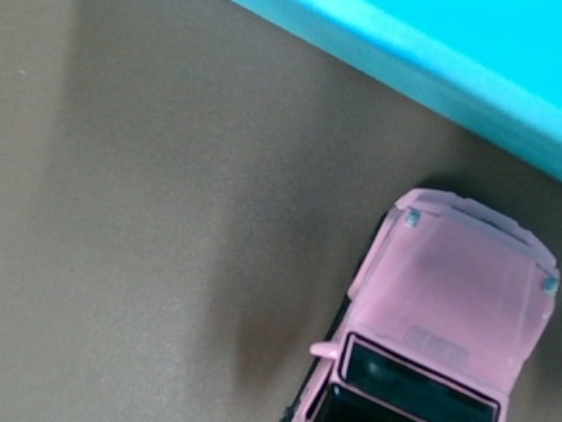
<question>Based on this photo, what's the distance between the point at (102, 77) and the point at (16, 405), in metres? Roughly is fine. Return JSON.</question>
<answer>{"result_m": 0.10}</answer>
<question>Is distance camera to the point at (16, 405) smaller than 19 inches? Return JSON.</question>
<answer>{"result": true}</answer>
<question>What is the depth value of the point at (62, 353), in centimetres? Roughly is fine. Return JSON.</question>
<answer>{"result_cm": 19}</answer>
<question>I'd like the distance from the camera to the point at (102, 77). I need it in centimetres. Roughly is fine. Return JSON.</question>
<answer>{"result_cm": 18}</answer>
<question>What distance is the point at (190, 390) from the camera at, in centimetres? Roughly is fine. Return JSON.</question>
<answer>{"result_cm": 18}</answer>
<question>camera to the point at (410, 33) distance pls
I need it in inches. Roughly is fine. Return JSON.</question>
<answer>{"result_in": 5}</answer>
